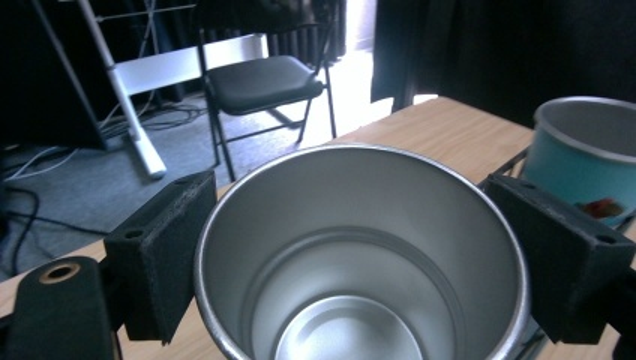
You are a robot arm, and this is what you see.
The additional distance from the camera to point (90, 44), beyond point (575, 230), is 142.2 centimetres.
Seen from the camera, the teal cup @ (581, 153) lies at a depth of 19.7 centimetres.
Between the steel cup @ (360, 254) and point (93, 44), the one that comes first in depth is the steel cup @ (360, 254).
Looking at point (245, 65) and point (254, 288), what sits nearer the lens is point (254, 288).
